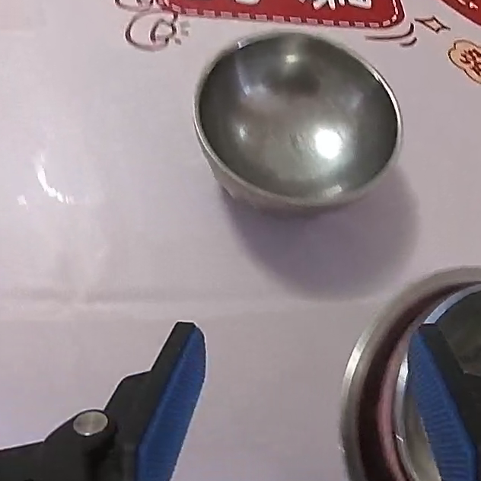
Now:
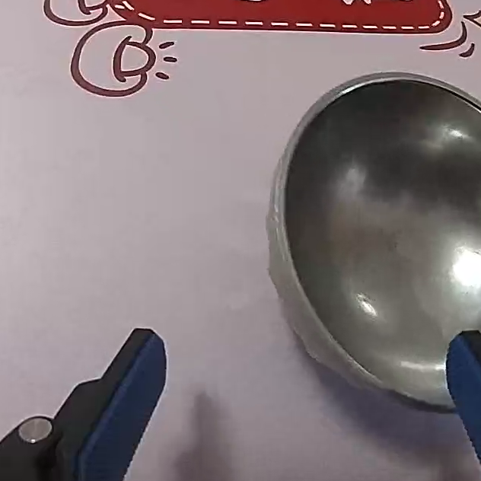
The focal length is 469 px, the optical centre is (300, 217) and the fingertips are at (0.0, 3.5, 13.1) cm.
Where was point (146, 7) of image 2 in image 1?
[177, 3]
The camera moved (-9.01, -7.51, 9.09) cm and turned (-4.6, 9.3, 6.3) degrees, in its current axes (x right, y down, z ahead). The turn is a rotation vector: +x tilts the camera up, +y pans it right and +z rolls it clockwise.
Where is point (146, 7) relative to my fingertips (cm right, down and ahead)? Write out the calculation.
Same point in image 1: (177, 3)
Lens distortion: too large to triangulate
Depth: about 19.8 cm
Right of the camera: about -7.3 cm
Down from the camera: about -9.9 cm
From the fingertips = (right, down, depth) - fingertips = (-7.3, -9.9, 19.8) - (0.0, 3.5, 13.1) = (-7.3, -13.4, 6.7) cm
If I closed now, would that point be between the fingertips? no
